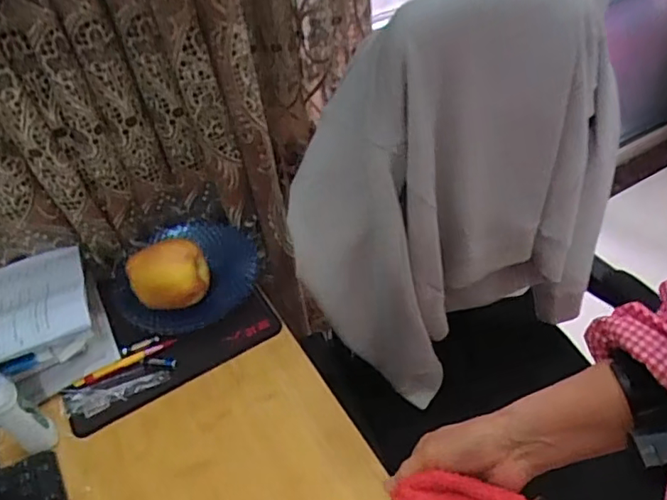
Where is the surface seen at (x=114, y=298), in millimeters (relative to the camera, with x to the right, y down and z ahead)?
(-319, 71, 832)

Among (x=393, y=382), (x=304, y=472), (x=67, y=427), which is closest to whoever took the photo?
(x=304, y=472)

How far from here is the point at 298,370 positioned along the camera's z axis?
75.4 cm

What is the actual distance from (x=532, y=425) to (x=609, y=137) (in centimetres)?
61.7

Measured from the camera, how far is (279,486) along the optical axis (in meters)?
0.66

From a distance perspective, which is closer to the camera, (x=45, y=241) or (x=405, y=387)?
(x=45, y=241)

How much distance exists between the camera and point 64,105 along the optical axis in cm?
73.0

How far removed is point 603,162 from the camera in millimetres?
888

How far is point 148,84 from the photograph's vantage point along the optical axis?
0.76 meters

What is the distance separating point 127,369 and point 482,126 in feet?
1.94

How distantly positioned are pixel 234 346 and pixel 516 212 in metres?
0.48

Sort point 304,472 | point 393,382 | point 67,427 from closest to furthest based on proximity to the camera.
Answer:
point 304,472
point 67,427
point 393,382

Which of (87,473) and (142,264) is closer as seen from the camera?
(87,473)

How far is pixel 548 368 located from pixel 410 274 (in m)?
0.48

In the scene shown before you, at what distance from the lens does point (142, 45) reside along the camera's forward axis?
71.7 cm

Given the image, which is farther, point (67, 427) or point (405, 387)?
point (405, 387)

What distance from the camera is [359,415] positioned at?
103.2 cm

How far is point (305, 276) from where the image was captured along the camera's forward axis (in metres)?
0.85

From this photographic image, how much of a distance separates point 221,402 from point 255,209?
32.0cm

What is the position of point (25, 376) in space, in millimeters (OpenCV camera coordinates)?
(-406, 168, 759)

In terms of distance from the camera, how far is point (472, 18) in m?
0.78

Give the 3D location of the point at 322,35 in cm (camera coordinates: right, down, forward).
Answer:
(-2.0, -39.1, 101.7)

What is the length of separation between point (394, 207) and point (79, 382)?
0.50 metres
